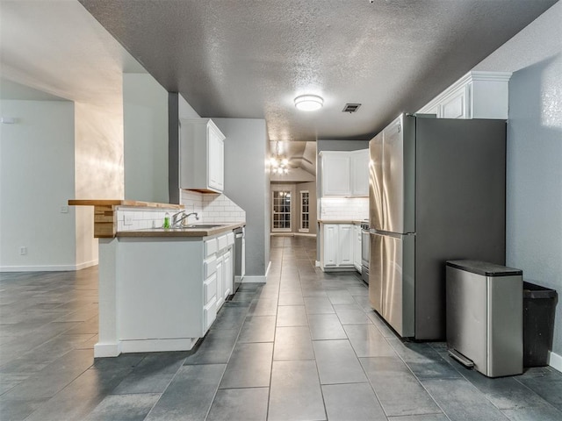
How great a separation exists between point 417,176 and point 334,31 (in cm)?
132

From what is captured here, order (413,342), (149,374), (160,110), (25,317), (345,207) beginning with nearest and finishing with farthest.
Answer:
(149,374) → (413,342) → (25,317) → (160,110) → (345,207)

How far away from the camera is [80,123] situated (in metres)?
4.90

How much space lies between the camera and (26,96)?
4.55m

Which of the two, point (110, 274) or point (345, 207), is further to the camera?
point (345, 207)

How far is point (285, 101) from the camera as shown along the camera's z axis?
11.6 ft

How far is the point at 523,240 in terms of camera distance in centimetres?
212

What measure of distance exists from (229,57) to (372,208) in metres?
2.02

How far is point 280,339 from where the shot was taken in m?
2.30

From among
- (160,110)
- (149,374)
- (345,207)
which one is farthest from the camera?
(345,207)

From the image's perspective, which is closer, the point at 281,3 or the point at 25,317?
the point at 281,3

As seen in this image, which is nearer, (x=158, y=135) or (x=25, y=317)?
(x=25, y=317)

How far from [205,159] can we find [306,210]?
30.9 ft

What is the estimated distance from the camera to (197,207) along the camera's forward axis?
4016mm

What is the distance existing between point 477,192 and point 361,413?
1.89 metres

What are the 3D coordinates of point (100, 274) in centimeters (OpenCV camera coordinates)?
(-133, 47, 205)

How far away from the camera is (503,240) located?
2.27 m

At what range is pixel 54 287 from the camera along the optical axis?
12.6ft

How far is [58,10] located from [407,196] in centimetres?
322

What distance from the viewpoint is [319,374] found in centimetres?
179

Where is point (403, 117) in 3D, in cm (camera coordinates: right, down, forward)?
(99, -76, 225)

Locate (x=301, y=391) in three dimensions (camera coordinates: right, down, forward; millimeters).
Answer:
(121, 1061, 1624)

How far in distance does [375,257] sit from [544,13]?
2.26 metres
